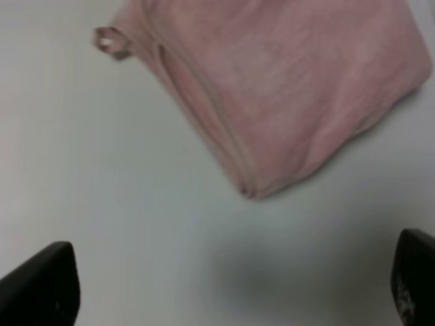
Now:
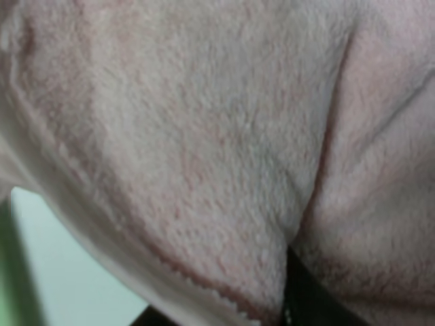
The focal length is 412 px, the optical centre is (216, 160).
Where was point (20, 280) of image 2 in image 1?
out of view
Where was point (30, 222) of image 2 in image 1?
out of view
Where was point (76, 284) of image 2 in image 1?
out of view
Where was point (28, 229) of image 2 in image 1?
out of view
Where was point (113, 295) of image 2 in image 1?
out of view
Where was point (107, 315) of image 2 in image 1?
out of view
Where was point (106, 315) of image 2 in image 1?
out of view
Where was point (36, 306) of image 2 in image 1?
out of view
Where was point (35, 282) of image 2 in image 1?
out of view
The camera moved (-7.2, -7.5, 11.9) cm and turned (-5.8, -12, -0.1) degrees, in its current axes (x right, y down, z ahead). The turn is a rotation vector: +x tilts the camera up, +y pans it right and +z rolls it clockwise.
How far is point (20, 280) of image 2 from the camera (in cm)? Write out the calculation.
In image 1: out of view, so can't triangulate
Depth ≈ 18.3 cm
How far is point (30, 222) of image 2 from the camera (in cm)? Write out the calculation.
In image 1: out of view, so can't triangulate
Depth ≈ 18.3 cm
